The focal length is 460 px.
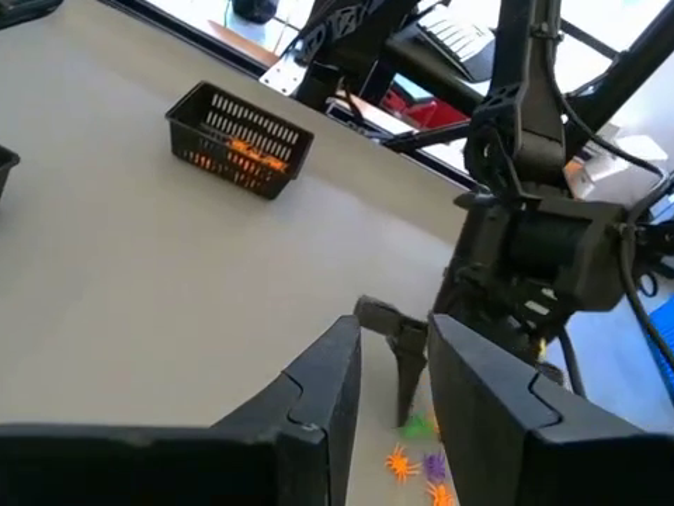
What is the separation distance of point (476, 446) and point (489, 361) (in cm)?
1.4

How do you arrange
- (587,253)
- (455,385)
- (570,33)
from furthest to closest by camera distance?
(570,33) → (587,253) → (455,385)

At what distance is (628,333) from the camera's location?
7.953ft

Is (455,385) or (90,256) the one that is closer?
(455,385)

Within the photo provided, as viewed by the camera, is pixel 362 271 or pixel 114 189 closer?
pixel 114 189

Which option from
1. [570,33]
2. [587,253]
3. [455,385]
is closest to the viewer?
[455,385]

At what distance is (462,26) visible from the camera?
113.5 centimetres

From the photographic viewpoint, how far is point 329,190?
600 mm

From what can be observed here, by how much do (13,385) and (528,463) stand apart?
13.39 inches

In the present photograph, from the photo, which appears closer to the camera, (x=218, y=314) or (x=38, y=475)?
(x=38, y=475)

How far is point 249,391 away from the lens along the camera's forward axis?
1.185 ft

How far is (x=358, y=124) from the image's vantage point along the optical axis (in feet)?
2.429

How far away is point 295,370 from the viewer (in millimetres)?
76

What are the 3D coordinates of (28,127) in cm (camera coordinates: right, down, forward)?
(-30.9, -12.6, 45.2)

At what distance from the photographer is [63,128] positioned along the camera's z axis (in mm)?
472

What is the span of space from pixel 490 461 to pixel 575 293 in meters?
0.269

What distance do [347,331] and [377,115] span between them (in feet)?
2.463

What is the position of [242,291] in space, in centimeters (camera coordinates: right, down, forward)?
(-8.9, 3.6, 42.8)

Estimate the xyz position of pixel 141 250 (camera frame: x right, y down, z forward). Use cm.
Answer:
(-17.7, -0.2, 41.0)

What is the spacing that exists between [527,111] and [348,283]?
0.242m

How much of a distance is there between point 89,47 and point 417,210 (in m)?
0.488

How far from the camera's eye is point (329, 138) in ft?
2.250

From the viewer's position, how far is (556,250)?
317 mm
